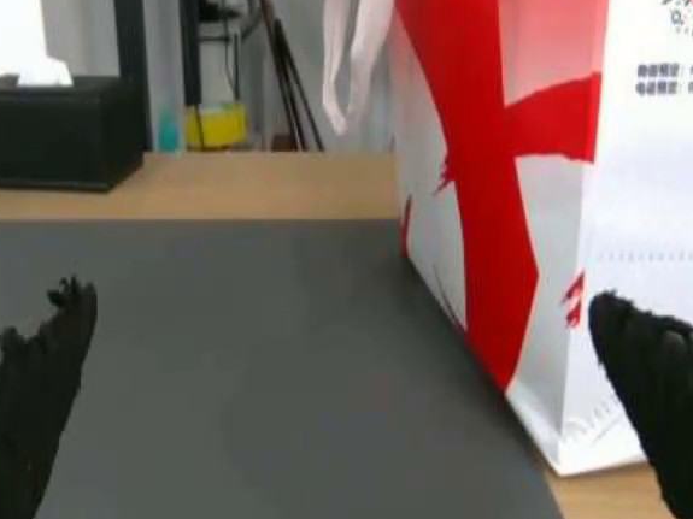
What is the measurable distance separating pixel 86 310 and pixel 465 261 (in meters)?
0.28

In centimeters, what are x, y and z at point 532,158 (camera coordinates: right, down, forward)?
(9.4, -3.8, 31.0)

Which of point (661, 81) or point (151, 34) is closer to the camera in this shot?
point (661, 81)

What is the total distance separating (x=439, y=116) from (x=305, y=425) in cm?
16.4

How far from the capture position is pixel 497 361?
0.36 metres

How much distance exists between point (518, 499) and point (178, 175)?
1.933 ft

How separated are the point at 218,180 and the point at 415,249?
0.38m

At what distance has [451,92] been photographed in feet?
1.14

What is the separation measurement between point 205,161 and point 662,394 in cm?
77.5

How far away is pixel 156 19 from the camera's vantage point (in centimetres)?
109.2

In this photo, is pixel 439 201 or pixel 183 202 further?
pixel 183 202

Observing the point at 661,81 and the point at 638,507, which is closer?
the point at 661,81

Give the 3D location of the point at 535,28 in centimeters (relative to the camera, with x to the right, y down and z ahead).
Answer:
(9.2, -8.4, 30.0)

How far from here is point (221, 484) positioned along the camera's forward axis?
0.32m

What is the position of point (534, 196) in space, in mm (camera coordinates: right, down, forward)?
(96, -24, 314)

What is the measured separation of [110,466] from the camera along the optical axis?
32.7 cm

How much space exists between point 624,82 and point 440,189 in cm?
11.4

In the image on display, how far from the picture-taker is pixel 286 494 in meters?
0.32

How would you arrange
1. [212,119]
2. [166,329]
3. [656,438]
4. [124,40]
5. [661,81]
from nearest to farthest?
1. [656,438]
2. [661,81]
3. [166,329]
4. [124,40]
5. [212,119]

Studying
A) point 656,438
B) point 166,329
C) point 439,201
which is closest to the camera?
point 656,438

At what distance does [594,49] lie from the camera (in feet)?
0.94

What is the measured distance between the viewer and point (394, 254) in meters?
0.57

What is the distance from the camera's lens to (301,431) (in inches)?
14.11
